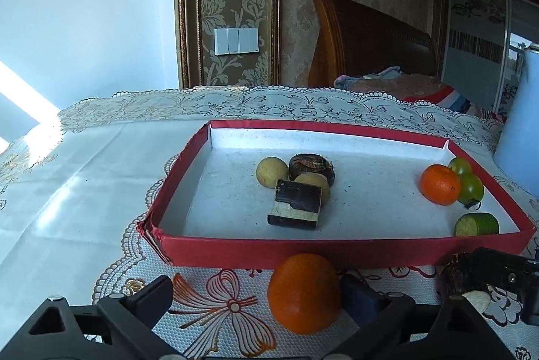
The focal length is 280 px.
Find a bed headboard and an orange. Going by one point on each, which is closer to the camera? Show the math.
Bed headboard: at (360, 41), depth ≈ 112.0 cm
Orange: at (303, 290), depth ≈ 12.0 cm
Comparison: 12.0 < 112.0
Closer to the camera: orange
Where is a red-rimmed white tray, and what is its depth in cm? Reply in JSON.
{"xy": [207, 214], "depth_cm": 22.8}
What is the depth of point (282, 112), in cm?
44.6
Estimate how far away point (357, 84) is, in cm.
102.4
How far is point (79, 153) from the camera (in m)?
0.330
